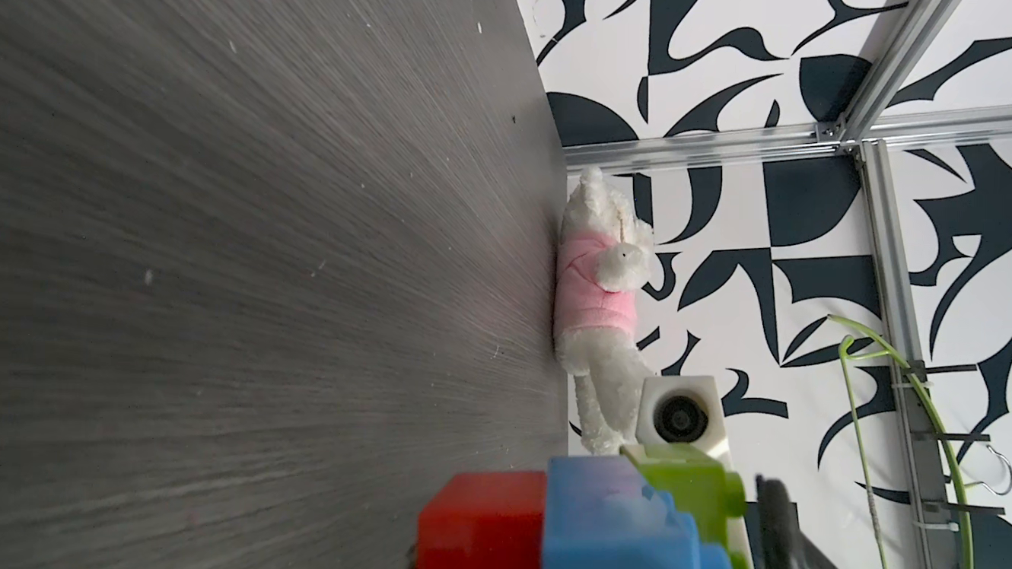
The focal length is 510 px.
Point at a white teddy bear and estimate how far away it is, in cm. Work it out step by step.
Location: (607, 242)
Opposite edges: (554, 311), (634, 310)
Apparent size = √((634 − 554)² + (311 − 310)²) = 80 px
Actual size ≈ 8.3 cm
Distance = focal length × actual size / apparent size = 510 × 8.3 / 80 = 52.9 cm
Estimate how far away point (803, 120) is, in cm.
71.7
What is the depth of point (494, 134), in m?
0.387
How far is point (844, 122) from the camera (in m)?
0.700
